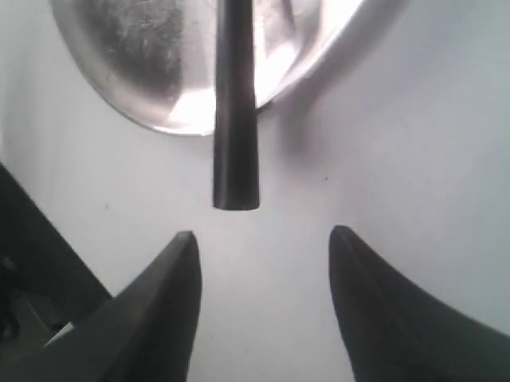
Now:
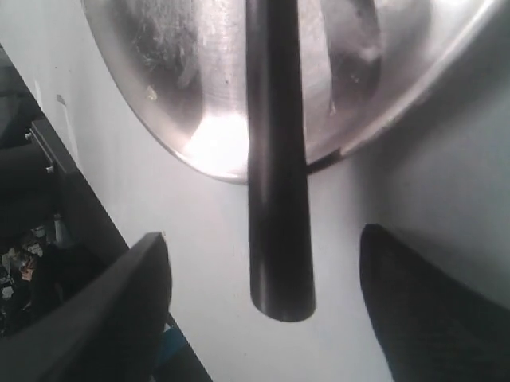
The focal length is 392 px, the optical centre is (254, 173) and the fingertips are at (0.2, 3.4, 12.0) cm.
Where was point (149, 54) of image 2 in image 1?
[112, 45]
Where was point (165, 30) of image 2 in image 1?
[130, 26]
